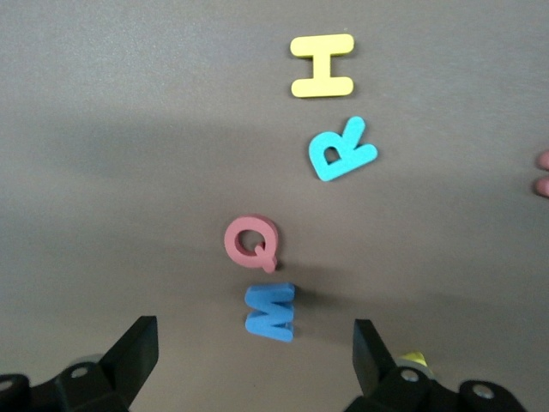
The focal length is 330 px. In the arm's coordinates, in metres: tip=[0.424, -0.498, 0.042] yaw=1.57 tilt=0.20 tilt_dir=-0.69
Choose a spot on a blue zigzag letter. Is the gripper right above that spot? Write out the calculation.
Blue zigzag letter: pixel (271, 319)
Spot straight below the gripper: (269, 293)
Gap right in the image ≈ 0.000 m
Gap up in the image ≈ -0.019 m
Image right, in the arm's axes = (cos(yaw), sin(yaw)) = (cos(1.57), sin(1.57)) = (0.001, 1.000)
Image up, in the arm's axes = (-sin(yaw), cos(yaw)) = (-1.000, 0.001)
Move = gap right × image right + gap up × image up = 0.000 × (0.001, 1.000) + (-0.019) × (-1.000, 0.001) = (0.019, 0.000) m
New position = tip + move = (0.424, -0.498) + (0.019, 0.000) = (0.443, -0.498) m
Length of the move = √(0.019² + 0.000²) = 0.019 m
Lined up (within 0.02 m)? 0.019 < 0.02, so yes
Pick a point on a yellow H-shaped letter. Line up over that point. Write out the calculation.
Yellow H-shaped letter: pixel (319, 47)
Spot straight below the gripper: (269, 293)
Gap right in the image ≈ 0.030 m
Gap up in the image ≈ 0.139 m
Image right, in the arm's axes = (cos(yaw), sin(yaw)) = (cos(1.57), sin(1.57)) = (0.001, 1.000)
Image up, in the arm's axes = (-sin(yaw), cos(yaw)) = (-1.000, 0.001)
Move = gap right × image right + gap up × image up = 0.030 × (0.001, 1.000) + 0.139 × (-1.000, 0.001) = (-0.139, 0.030) m
New position = tip + move = (0.424, -0.498) + (-0.139, 0.030) = (0.285, -0.468) m
Length of the move = √((-0.139)² + 0.030²) = 0.142 m
Lined up already (within 0.02 m)? 0.142 ≥ 0.02, so no
